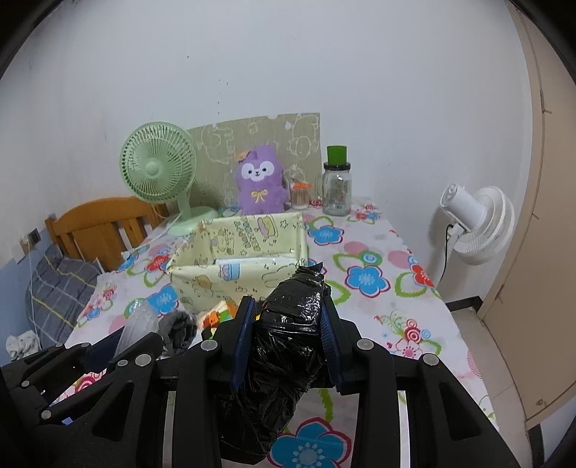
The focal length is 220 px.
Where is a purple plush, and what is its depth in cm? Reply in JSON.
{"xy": [262, 194], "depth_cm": 57.7}
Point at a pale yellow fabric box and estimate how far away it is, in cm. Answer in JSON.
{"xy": [216, 269], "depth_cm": 27.2}
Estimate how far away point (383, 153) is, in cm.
62.4
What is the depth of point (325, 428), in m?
0.175
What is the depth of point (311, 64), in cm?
48.6
